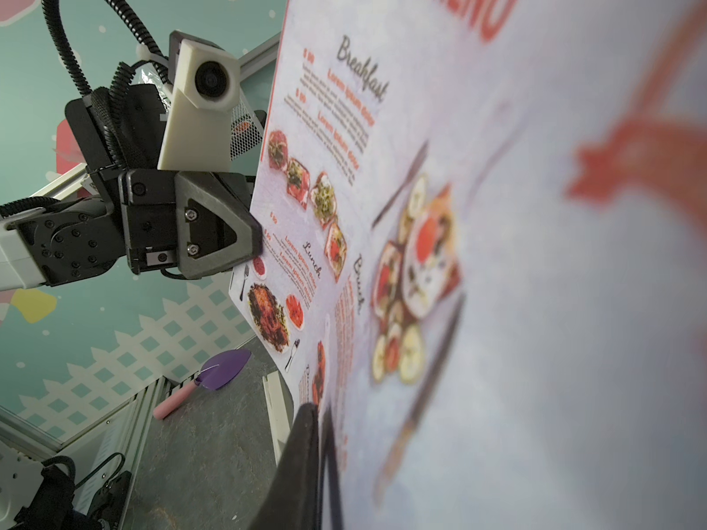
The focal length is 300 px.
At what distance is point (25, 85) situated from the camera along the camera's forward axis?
410 mm

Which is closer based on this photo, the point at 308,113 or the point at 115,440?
the point at 308,113

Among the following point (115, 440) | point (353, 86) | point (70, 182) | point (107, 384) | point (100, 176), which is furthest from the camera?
point (107, 384)

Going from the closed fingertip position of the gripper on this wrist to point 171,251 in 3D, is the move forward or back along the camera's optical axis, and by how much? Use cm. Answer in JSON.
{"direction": "forward", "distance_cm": 10.9}

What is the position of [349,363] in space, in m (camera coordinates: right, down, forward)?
(-0.002, 0.026, 0.085)

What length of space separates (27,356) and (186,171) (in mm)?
716

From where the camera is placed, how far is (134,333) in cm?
61.7

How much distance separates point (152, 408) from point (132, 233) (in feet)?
1.962

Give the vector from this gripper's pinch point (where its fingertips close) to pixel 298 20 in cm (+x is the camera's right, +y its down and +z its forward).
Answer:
(-1.1, -13.0, 0.7)

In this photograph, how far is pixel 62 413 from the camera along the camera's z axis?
0.622 m

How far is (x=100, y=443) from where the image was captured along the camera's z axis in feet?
1.952

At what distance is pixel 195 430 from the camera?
513 millimetres

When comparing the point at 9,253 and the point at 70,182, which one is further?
the point at 70,182

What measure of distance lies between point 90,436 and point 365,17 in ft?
3.025

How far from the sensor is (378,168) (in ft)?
0.254

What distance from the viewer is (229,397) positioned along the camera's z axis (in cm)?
53.7

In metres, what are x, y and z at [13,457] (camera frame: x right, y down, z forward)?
(-0.422, 0.224, 0.331)

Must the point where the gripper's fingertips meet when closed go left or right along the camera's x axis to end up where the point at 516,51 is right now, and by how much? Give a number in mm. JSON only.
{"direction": "right", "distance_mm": 35}

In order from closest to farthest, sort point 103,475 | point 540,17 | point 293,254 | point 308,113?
point 540,17 < point 308,113 < point 293,254 < point 103,475

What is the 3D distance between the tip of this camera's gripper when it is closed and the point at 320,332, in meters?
0.034

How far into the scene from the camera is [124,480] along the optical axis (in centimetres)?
48.2

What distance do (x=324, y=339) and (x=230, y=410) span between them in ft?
1.637

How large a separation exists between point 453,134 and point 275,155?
10.4 cm

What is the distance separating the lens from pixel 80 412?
63.5 centimetres

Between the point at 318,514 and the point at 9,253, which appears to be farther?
the point at 9,253

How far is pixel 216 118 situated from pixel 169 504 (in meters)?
0.519

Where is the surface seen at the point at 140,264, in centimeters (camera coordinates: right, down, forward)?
(-15.1, -0.1, 19.6)
